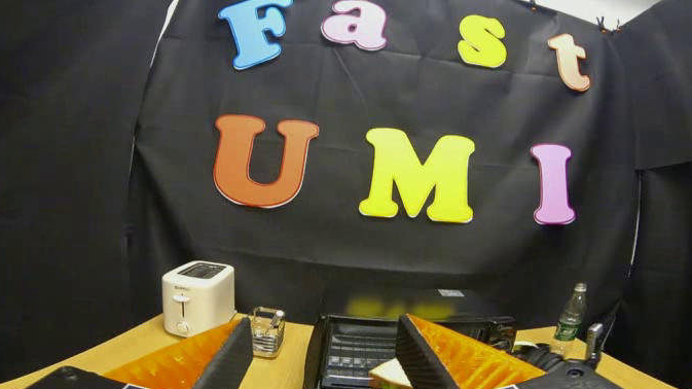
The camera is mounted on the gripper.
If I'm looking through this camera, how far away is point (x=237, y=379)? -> Estimated at 113 millimeters.
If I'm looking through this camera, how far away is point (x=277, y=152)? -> Estimated at 928 millimeters.
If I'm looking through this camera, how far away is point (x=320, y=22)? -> Estimated at 978 millimeters.
